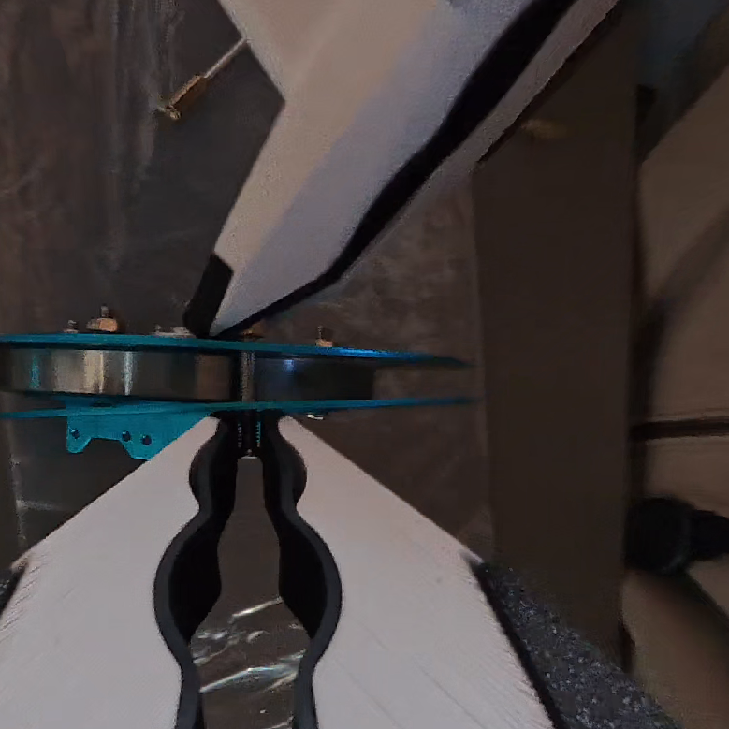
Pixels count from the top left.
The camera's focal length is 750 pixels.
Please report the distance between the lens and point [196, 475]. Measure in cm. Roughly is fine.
11 cm
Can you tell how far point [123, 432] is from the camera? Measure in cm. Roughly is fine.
16 cm
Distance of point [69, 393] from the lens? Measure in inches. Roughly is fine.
6 in
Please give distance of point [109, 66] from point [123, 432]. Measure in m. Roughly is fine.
0.14 m
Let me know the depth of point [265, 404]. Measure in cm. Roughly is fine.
14 cm
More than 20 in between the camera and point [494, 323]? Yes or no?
no
